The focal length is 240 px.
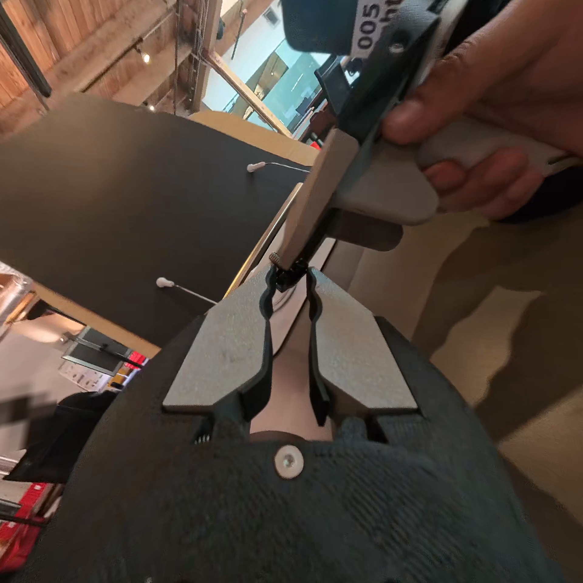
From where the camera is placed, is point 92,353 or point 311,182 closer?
point 311,182

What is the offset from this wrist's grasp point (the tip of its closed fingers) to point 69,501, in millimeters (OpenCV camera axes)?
(-43, 56, -105)

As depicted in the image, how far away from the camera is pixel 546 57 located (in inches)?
3.91

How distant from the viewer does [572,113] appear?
0.109m

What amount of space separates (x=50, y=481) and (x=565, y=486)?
2.280m

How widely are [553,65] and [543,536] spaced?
0.182 meters

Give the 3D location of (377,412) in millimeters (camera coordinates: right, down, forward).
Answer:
(22, 31, 63)

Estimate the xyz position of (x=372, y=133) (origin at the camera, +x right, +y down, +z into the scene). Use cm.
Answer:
(3.6, -7.0, 10.9)

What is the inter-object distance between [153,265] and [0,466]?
785.0 cm

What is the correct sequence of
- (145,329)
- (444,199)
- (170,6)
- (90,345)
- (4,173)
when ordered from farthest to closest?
1. (170,6)
2. (90,345)
3. (4,173)
4. (145,329)
5. (444,199)

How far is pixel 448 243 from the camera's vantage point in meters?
0.202

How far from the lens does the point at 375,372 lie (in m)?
0.073

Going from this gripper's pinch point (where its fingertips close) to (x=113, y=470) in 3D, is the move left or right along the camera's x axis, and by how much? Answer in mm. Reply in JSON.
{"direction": "left", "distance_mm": 37}

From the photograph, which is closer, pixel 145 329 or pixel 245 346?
pixel 245 346

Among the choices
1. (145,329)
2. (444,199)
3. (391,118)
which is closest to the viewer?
(391,118)

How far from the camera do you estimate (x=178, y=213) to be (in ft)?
0.961

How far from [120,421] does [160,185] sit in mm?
323

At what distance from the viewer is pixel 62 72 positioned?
301.9cm

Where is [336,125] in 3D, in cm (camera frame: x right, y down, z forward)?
(1.9, -7.2, 10.6)

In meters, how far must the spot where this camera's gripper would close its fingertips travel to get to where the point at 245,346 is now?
0.080

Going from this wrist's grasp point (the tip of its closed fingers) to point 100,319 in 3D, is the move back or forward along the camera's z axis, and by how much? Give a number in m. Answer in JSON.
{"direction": "forward", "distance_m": 0.090}

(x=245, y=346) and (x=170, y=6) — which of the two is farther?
(x=170, y=6)

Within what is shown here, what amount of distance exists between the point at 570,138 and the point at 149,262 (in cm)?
32.6

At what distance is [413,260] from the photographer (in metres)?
0.223

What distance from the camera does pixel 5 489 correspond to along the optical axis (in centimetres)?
349.4

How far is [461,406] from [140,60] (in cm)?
639.5

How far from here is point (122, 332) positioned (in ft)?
0.784
